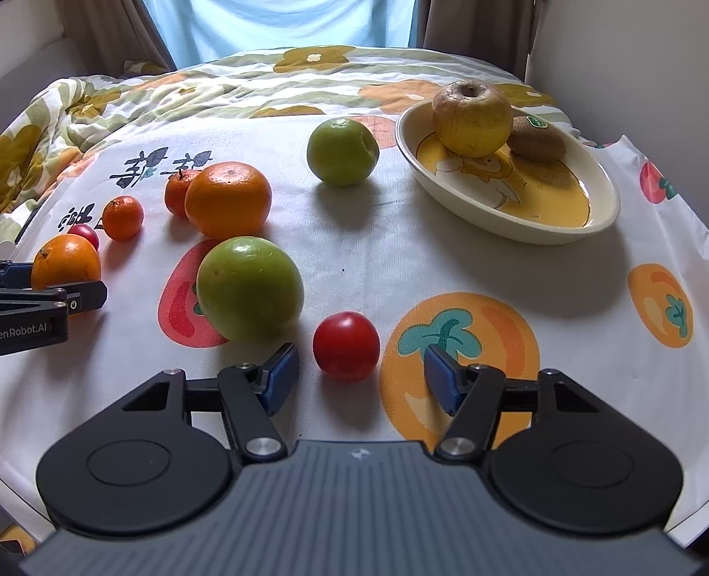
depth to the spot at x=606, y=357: 160 mm
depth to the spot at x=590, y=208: 231 mm
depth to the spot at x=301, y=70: 925 mm
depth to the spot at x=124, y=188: 263 mm
